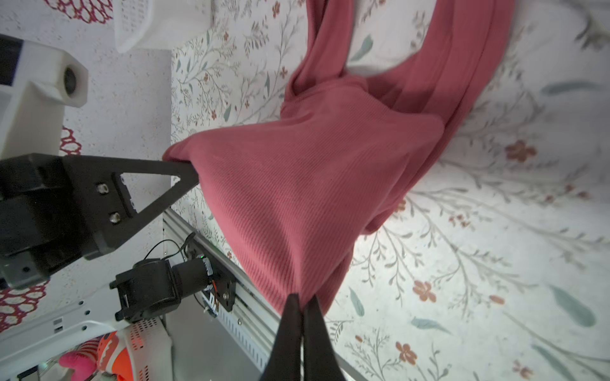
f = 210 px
Let me check the distance from the surface at [237, 103] to the surface at [277, 338]. (Unit: cm) Leave out the unit.
35.5

Could you estimate how far the surface at [237, 103] is from the camera, in cm? Leave out the unit.
35.9

How far does the camera sit from the surface at [413, 293], in cm? Leave out the unit.
19.5

Distance from the surface at [228, 354] to the surface at [413, 293], in cm? Leave out the unit.
41.9

If you stretched a string from the surface at [88, 209] straight to the surface at [128, 311], how long would it be, in cm? Leave out the unit.
28.9

what depth is the surface at [88, 209] at
(Unit: cm) Leave out the unit.
13.9

The surface at [202, 305] — depth, in cm? Leave out the unit.
51.2

what is the distance from camera to the surface at [228, 354] minus the distance to the surface at [277, 338]
(Unit: cm) Leave out the unit.
36.8

